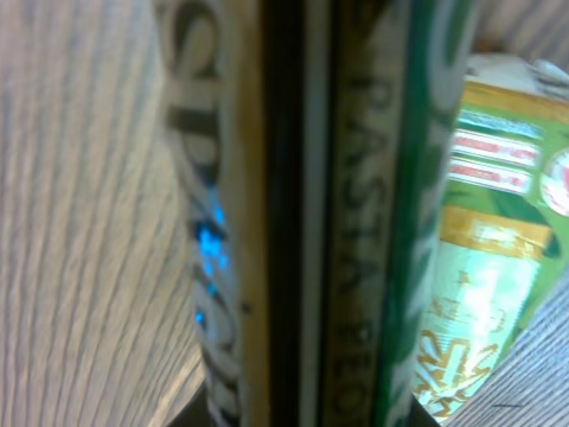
Input: What's the depth of the surface at x=103, y=195 in this frame? Measure in centimetres.
Output: 16.9
Input: Depth reading at the surface at x=103, y=74? Measure in centimetres.
Output: 14.8
Input: Which is the more distant of the surface at x=13, y=176 and the surface at x=541, y=332?
Output: surface at x=13, y=176
Input: Which one's further back, the surface at x=96, y=88 or the surface at x=100, y=361?
Output: surface at x=100, y=361
Input: If you measured straight from the surface at x=61, y=165 to the surface at x=103, y=74 with a ruler, what would you get? Measure in centimetres.
Output: 4.7
